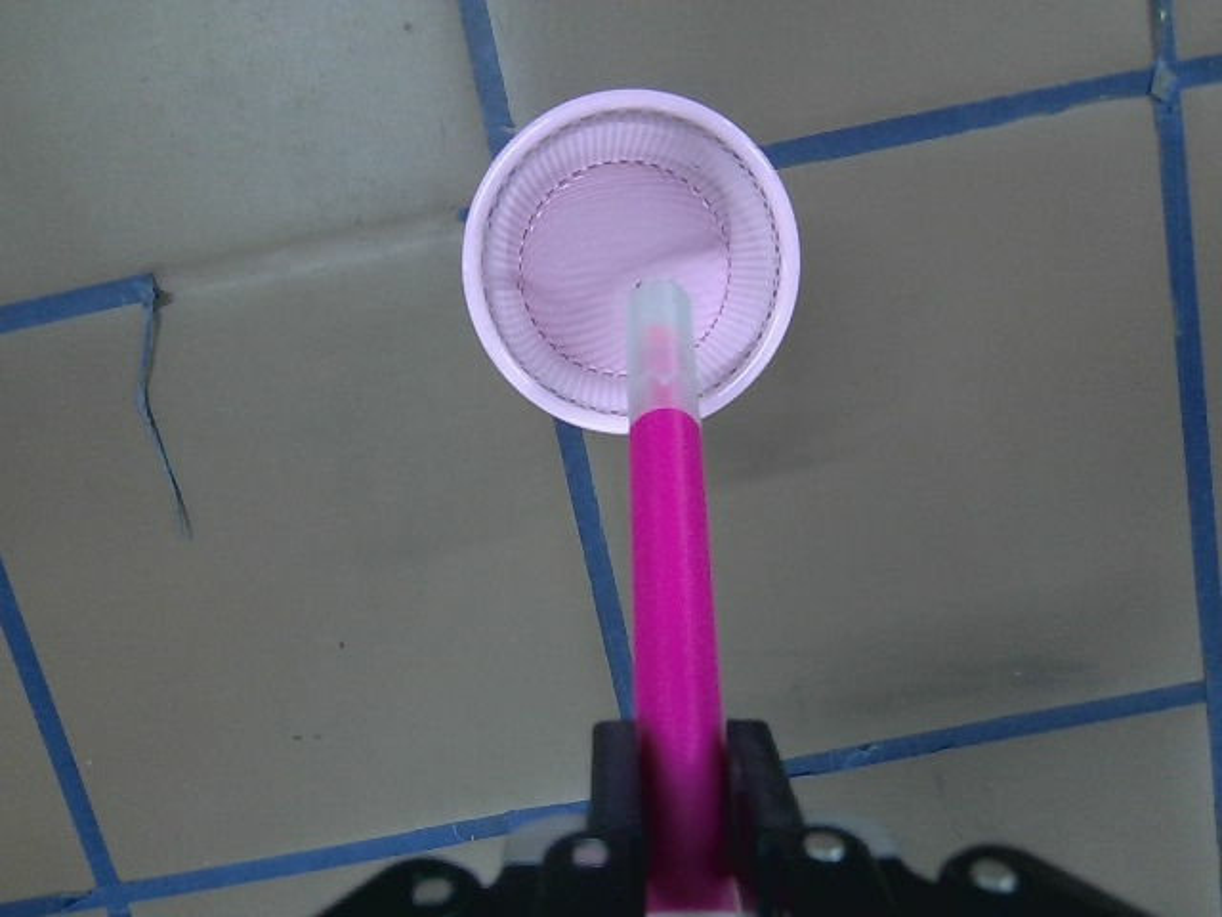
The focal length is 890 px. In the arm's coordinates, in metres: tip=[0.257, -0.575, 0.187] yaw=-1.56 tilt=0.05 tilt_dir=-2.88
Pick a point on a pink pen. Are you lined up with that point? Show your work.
Pink pen: pixel (680, 725)
Spot straight below the gripper: (680, 778)
Gap right in the image ~ -0.001 m
Gap up in the image ~ 0.014 m
Image right, in the arm's axes = (cos(yaw), sin(yaw)) = (cos(-1.56), sin(-1.56)) = (0.011, -1.000)
Image up, in the arm's axes = (-sin(yaw), cos(yaw)) = (1.000, 0.011)
Move = gap right * image right + gap up * image up = -0.001 * (0.011, -1.000) + 0.014 * (1.000, 0.011) = (0.014, 0.001) m
New position = tip + move = (0.257, -0.575) + (0.014, 0.001) = (0.271, -0.574) m
Length of the move = sqrt(0.014**2 + 0.001**2) = 0.014 m
Lined up (within 0.02 m)? 0.014 < 0.02, so yes
